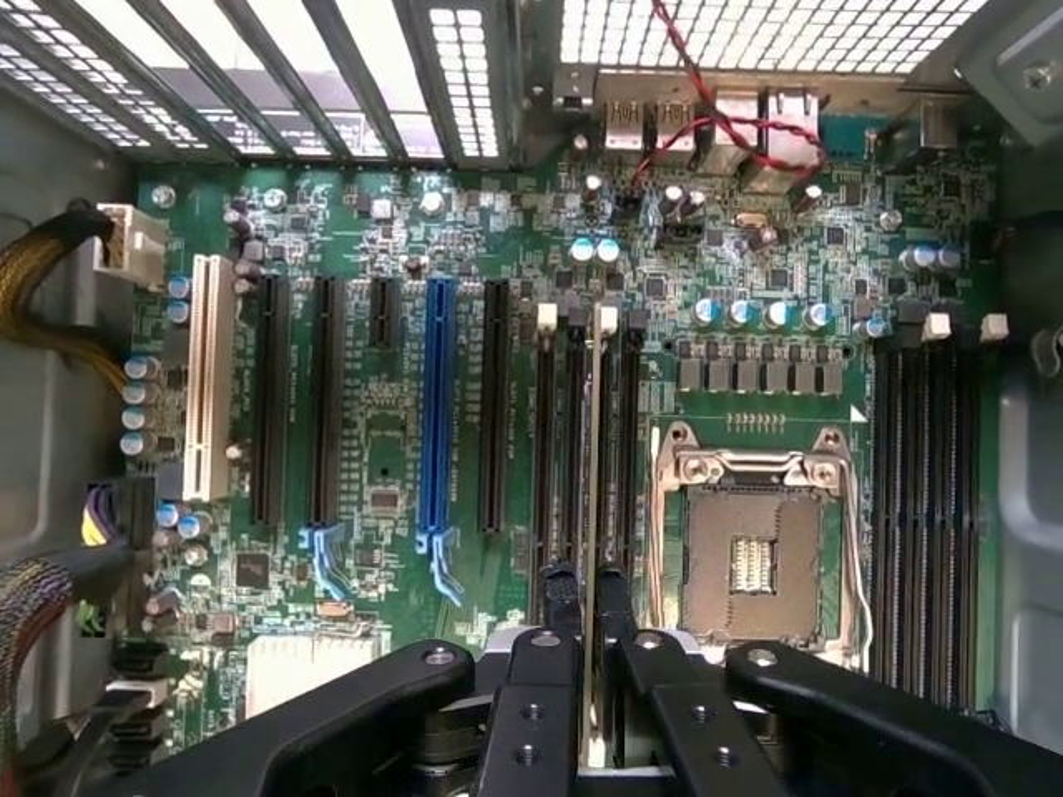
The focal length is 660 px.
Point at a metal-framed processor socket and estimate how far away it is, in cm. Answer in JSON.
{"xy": [758, 548], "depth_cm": 23.6}
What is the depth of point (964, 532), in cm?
23.1
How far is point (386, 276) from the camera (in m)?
0.237
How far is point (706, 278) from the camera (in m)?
0.240
